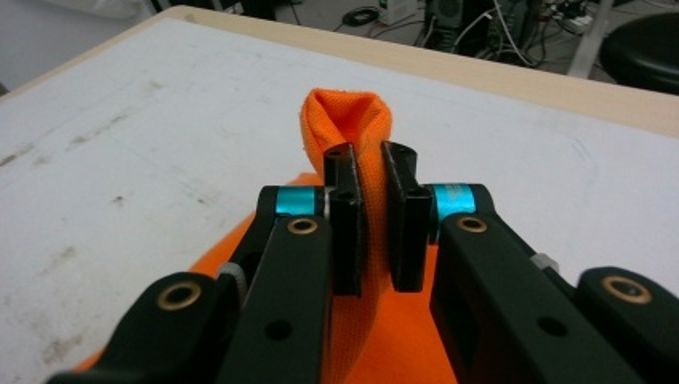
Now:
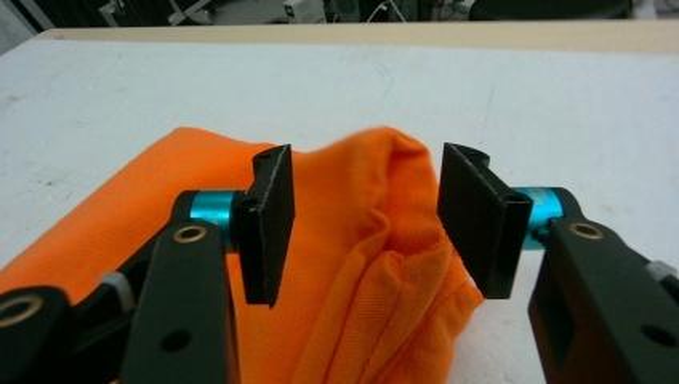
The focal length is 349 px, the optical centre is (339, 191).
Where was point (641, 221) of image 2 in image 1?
out of view
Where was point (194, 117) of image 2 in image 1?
hidden
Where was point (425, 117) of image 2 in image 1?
[649, 233]
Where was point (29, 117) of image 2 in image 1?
[172, 111]
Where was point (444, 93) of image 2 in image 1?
[671, 204]
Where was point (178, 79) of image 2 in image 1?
hidden
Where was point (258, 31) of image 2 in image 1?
[411, 58]
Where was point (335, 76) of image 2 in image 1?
[519, 144]
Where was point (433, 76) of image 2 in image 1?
[650, 174]
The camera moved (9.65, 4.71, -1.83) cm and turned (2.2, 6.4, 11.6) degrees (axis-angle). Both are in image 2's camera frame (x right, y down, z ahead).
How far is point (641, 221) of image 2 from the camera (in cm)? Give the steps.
Same point in image 1: out of view, so can't triangulate
Estimated depth ≈ 15.6 cm
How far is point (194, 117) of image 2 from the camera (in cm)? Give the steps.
Same point in image 1: hidden, so can't triangulate
Estimated depth ≈ 28.7 cm
